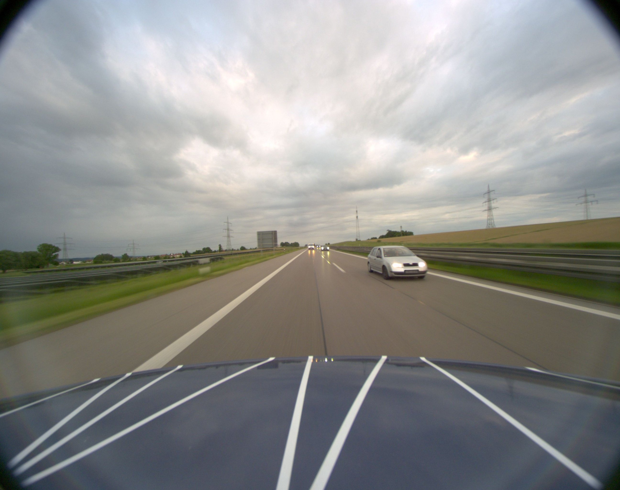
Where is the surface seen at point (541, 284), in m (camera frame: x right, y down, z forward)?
(7.76, 1.23, 7.35)

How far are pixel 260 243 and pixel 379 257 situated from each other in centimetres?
3402

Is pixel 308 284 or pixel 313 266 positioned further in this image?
pixel 313 266

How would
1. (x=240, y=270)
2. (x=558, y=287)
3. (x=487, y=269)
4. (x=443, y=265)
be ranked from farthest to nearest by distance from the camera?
1. (x=240, y=270)
2. (x=443, y=265)
3. (x=487, y=269)
4. (x=558, y=287)

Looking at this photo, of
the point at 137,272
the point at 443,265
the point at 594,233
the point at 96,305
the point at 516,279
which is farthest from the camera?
the point at 137,272

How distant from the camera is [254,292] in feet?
26.2

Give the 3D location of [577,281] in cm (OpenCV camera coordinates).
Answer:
(745, 94, 609)

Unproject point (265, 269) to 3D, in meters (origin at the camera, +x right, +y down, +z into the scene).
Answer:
(-3.25, 1.60, 15.59)

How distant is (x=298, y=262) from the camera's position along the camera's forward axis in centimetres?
2122

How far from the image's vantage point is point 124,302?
7.18 m

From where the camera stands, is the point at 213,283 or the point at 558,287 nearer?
the point at 558,287

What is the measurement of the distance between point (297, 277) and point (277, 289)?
110 inches

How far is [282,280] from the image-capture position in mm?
10519

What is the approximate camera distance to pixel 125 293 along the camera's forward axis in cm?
842

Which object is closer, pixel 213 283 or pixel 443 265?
pixel 213 283

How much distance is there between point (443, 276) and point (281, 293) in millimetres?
8020

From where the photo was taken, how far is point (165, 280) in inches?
419

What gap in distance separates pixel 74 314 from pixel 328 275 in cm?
955

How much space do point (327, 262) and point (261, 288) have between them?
1236cm

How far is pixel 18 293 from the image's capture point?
3902 cm

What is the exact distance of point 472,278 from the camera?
9.11m

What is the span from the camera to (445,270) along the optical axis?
1161 centimetres

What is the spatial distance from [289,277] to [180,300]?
521 centimetres
